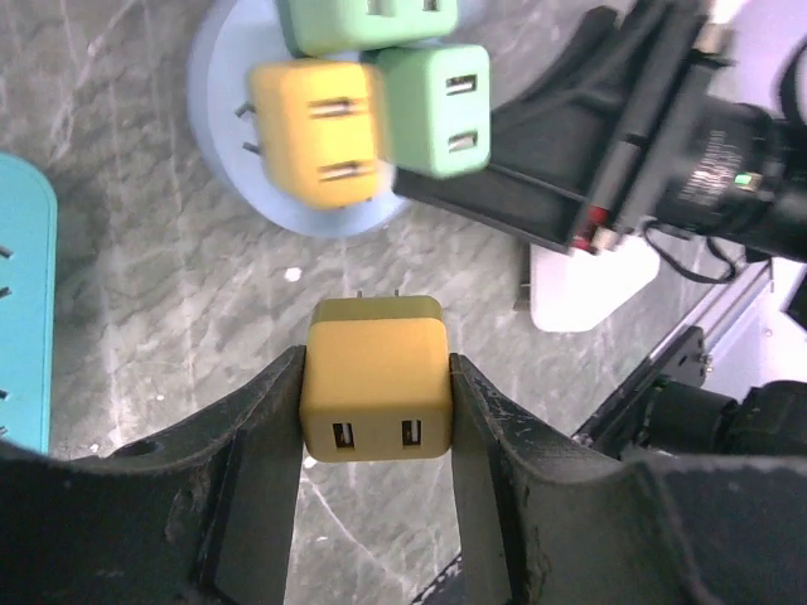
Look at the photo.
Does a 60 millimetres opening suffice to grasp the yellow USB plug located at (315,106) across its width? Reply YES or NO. YES
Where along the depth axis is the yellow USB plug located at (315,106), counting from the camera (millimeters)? 145 millimetres
